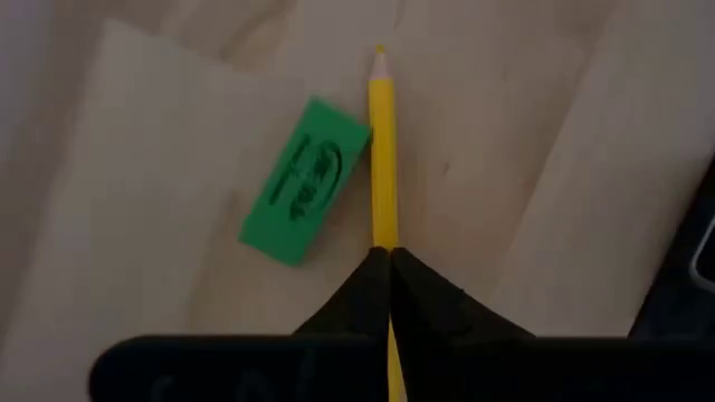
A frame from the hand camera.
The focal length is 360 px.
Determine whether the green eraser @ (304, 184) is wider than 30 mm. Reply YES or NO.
NO

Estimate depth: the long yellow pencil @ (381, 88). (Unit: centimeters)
Depth: 10.7 cm.

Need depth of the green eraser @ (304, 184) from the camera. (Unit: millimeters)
Maybe 108 mm.

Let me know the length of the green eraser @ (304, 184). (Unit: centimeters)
I'd say 4.8 cm.

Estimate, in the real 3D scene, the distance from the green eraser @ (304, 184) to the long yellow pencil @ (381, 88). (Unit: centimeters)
Looks like 3.7 cm.

